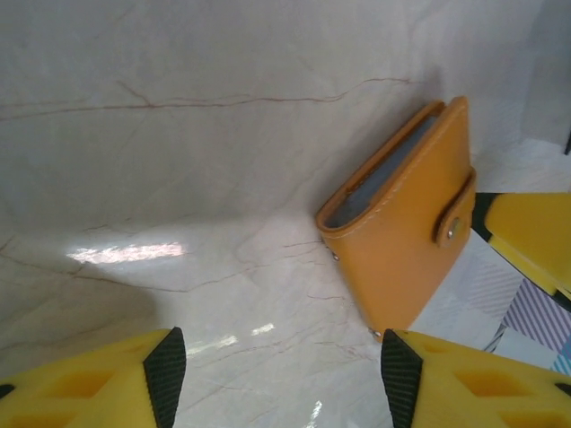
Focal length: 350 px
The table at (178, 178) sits 83 mm from the camera.
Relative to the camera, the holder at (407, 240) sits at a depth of 141 mm.
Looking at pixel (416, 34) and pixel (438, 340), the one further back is pixel (416, 34).
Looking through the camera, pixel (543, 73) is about 226 mm away.
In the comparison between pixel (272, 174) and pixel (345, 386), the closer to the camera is pixel (272, 174).
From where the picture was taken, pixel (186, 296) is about 98 mm away.
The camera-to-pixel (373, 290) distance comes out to 146 mm.
